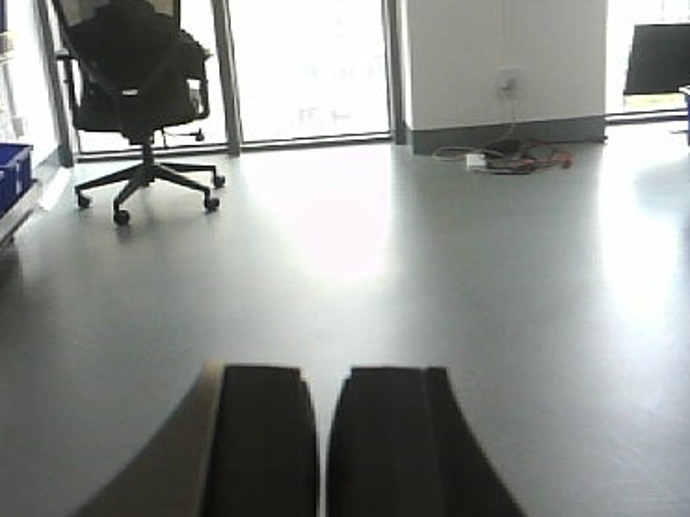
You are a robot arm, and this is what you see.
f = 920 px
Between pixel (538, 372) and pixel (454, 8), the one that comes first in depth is pixel (538, 372).
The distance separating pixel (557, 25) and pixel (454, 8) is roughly 0.46 metres.
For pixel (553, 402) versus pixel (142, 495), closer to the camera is pixel (142, 495).
